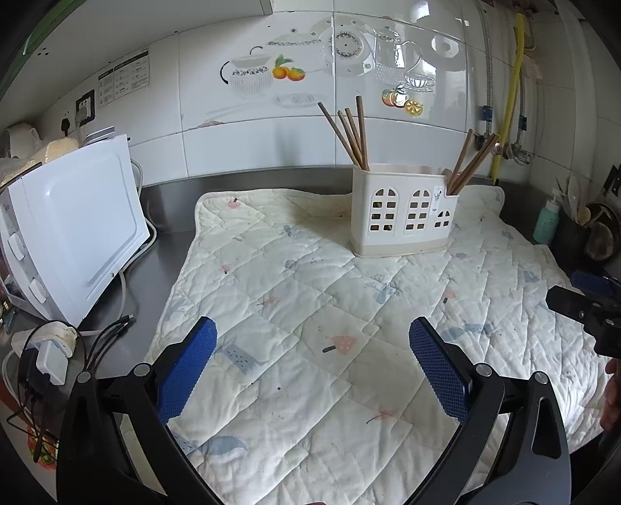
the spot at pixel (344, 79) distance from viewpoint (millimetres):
394
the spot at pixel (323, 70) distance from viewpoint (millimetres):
381
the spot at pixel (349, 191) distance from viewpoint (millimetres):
505
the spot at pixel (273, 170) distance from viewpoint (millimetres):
471
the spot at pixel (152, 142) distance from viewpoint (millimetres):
416
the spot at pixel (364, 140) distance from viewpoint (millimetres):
296
